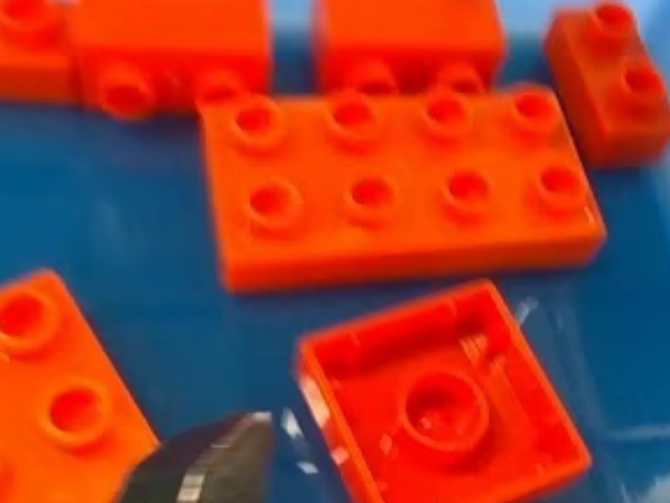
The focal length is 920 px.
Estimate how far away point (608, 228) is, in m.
0.17
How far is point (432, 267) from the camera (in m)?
0.15
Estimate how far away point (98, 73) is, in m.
0.15
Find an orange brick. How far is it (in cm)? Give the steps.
Location: (348, 186)
Endpoints: (209, 198), (581, 168)
Apparent size = √((581 − 209)² + (198 − 168)²) = 373 px
Real size ≈ 6.2 cm
Distance from the camera = focal length × real size / apparent size = 920 × 6.2 / 373 = 15.3 cm
